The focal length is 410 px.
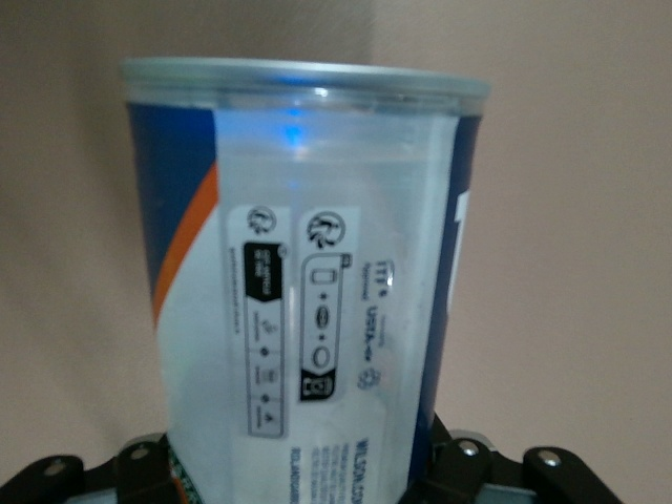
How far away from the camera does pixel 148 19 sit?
166mm

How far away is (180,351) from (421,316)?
0.178ft

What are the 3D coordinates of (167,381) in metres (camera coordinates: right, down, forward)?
(-0.040, 0.030, 0.094)

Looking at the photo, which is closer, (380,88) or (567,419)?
(380,88)

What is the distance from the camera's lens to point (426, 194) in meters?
0.086

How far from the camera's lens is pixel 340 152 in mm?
74

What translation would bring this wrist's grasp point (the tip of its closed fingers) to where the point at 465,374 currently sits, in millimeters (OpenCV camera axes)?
(79, 5, 54)

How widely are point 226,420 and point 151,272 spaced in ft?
0.118

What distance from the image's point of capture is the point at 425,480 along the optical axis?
0.299 feet

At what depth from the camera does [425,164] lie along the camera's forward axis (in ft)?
0.275

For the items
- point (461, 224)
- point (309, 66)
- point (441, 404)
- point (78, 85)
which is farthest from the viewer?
point (441, 404)

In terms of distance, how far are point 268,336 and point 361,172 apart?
0.118 ft

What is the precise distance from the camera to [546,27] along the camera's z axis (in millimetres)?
178

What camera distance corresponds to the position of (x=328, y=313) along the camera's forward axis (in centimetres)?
7.9

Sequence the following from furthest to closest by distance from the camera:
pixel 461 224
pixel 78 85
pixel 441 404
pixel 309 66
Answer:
pixel 441 404 → pixel 78 85 → pixel 461 224 → pixel 309 66

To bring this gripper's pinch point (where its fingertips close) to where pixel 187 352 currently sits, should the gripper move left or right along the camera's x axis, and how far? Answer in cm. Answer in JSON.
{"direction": "left", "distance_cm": 2.1}

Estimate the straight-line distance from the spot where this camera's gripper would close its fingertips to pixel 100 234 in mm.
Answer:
122

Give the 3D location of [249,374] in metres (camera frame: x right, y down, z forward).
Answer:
(-0.018, 0.024, 0.081)

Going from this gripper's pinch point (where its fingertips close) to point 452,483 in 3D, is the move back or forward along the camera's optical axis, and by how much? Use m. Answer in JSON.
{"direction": "back", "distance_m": 0.071}

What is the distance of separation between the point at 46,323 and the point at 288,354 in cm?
17.5

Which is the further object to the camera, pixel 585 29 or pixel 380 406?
pixel 585 29

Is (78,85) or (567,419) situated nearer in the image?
(78,85)

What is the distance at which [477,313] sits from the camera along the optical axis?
0.210 m

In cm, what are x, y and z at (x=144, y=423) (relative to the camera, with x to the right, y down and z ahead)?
(-10.1, 8.9, 21.0)

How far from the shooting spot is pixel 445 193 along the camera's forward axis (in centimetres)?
9.0

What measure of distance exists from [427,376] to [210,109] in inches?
3.14

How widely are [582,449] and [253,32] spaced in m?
0.281
